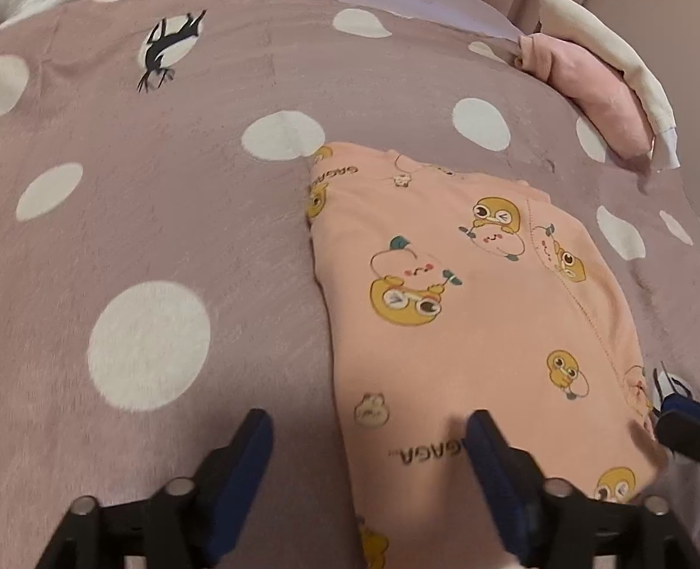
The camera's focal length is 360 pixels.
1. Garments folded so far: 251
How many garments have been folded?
251 garments have been folded so far.
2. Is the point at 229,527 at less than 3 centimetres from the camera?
No.
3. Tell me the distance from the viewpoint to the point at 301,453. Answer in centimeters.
13.3 centimetres.
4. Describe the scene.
A peach garment printed with yellow cartoon characters lies folded on a mauve cover with white spots. Dark gripper fingers reach in from the bottom edge, and a pink and cream soft item sits at the upper right.
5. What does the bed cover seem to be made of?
Soft, plush fabric.
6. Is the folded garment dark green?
No, it's peach.
